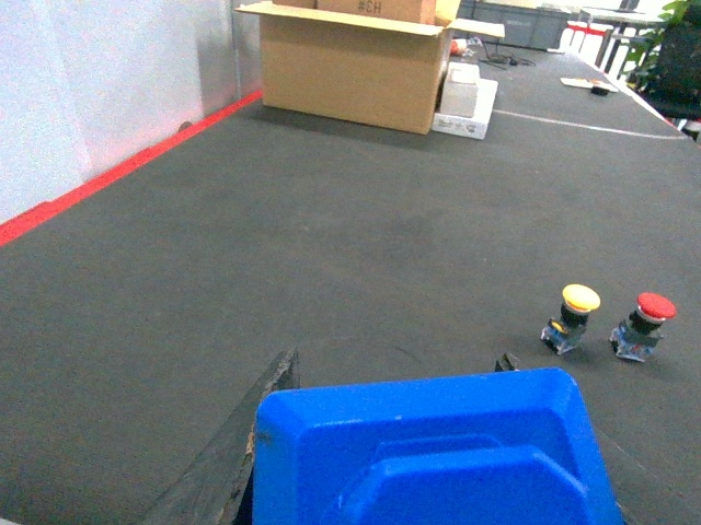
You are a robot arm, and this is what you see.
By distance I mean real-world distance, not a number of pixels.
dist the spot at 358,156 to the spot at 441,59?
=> approximately 322 mm
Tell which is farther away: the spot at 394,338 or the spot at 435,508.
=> the spot at 394,338
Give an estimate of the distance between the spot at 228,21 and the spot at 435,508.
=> approximately 1317 mm
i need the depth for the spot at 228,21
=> approximately 1128 mm
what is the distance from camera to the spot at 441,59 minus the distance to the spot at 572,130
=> approximately -266 mm
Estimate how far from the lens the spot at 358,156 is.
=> approximately 975 mm
